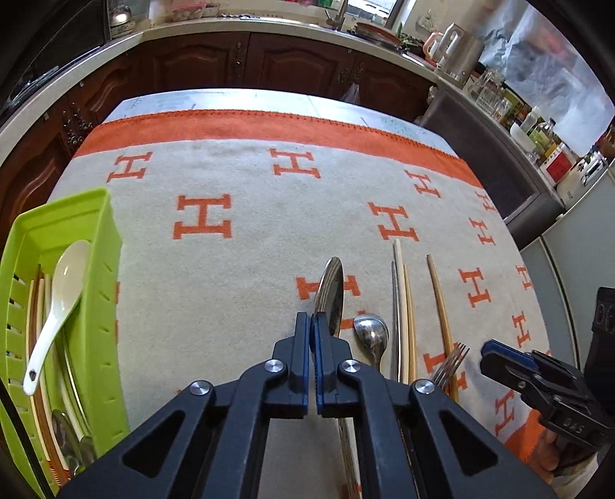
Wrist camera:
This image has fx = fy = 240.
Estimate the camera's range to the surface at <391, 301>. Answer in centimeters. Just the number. 18
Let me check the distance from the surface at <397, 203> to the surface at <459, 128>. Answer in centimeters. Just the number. 73
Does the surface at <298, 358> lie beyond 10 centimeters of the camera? no
